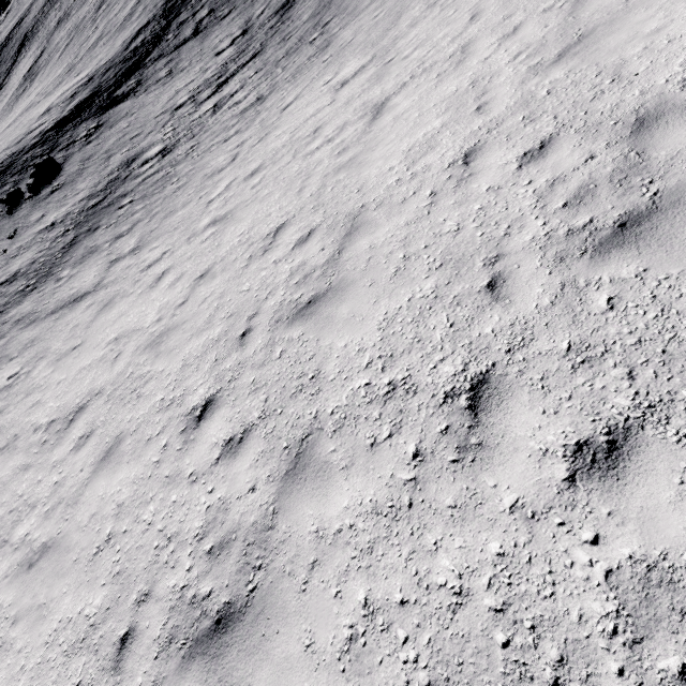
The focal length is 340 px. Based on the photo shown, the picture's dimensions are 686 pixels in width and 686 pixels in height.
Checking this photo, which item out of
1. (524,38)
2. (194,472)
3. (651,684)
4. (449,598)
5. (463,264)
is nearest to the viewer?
(651,684)

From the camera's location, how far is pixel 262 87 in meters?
15.4

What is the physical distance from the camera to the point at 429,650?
2.59 meters

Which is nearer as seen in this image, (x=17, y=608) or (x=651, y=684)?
(x=651, y=684)

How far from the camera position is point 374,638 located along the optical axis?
2.80 meters

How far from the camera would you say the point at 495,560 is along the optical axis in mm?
2676

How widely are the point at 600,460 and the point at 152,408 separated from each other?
255 inches

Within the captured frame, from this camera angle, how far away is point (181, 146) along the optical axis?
53.7ft

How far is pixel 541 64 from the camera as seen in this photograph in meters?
5.87

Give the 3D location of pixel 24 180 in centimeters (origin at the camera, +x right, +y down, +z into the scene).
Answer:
(-2138, -1089, 2300)

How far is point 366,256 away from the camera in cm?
564

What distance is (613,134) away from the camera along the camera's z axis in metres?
4.29

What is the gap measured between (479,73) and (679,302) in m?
6.34

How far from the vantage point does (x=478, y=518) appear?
9.43ft

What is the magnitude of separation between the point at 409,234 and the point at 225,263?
468 cm

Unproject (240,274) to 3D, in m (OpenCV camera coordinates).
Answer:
(-2.21, -1.47, 7.41)

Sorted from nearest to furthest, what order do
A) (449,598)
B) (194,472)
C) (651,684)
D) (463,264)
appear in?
(651,684), (449,598), (463,264), (194,472)

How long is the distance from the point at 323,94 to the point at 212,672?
45.2 feet

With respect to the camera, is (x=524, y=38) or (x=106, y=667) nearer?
(x=106, y=667)

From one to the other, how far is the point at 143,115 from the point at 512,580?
27.9 metres

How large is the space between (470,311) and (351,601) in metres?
3.17

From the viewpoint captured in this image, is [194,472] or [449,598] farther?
[194,472]

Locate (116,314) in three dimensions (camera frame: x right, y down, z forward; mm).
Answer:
(-6279, -787, 9500)
